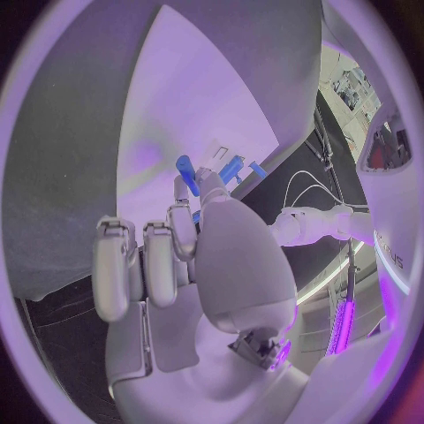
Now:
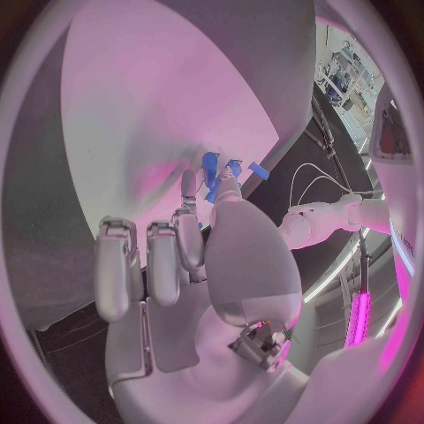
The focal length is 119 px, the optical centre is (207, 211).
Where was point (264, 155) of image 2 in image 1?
[264, 156]
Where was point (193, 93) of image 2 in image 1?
[216, 102]
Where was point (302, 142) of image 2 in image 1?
[302, 151]
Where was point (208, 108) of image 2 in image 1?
[224, 114]
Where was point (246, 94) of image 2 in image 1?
[253, 107]
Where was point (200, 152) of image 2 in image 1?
[213, 145]
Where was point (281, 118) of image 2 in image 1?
[282, 127]
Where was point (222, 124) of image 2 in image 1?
[232, 127]
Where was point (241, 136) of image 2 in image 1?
[246, 138]
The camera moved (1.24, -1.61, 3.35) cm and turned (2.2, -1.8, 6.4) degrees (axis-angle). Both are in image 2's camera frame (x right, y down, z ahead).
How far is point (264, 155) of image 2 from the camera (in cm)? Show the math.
In image 1: (264, 156)
Lens distortion: too large to triangulate
Depth ≈ 28.3 cm
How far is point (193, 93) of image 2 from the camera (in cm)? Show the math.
In image 1: (216, 102)
Lens distortion: too large to triangulate
Depth ≈ 6.6 cm
